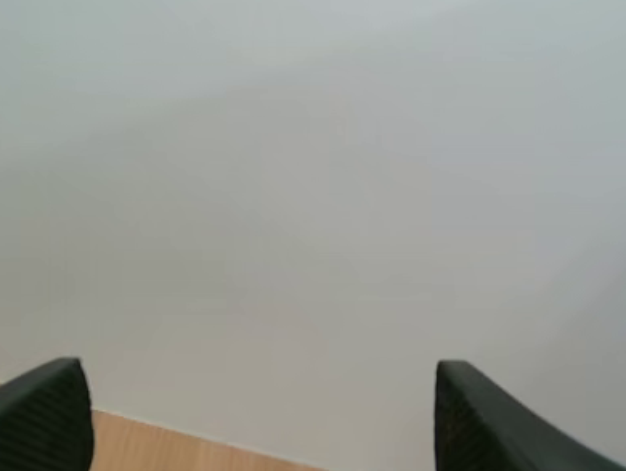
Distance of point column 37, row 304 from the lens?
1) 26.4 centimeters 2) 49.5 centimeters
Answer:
2
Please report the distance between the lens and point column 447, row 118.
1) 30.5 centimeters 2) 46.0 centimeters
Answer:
2
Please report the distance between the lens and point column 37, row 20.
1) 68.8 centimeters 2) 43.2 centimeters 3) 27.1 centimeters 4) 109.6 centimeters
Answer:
2
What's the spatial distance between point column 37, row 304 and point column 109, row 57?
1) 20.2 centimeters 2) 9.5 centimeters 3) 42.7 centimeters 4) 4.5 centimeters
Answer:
1
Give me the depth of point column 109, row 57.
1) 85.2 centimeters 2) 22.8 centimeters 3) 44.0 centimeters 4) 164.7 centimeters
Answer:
3
